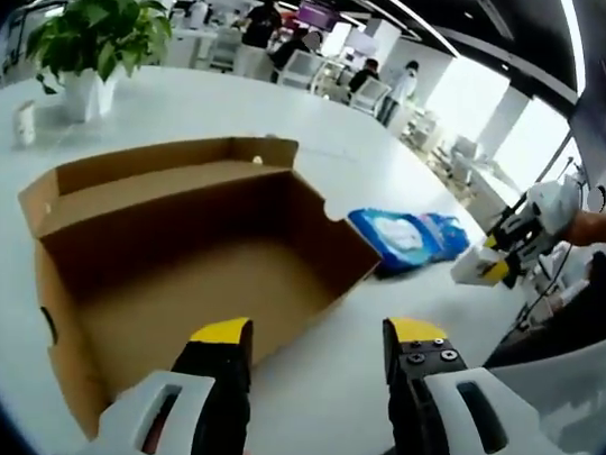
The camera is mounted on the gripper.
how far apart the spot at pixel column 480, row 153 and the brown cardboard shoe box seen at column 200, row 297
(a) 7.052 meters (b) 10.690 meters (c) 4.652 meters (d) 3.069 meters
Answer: c
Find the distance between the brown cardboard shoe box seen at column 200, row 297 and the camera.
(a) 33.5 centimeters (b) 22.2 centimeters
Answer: b
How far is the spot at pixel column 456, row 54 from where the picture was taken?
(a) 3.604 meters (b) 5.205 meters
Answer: a
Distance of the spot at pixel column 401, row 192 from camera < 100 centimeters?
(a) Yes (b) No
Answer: a
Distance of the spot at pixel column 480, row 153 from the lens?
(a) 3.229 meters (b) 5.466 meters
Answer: a
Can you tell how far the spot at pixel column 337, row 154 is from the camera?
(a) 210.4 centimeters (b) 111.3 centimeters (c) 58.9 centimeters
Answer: c
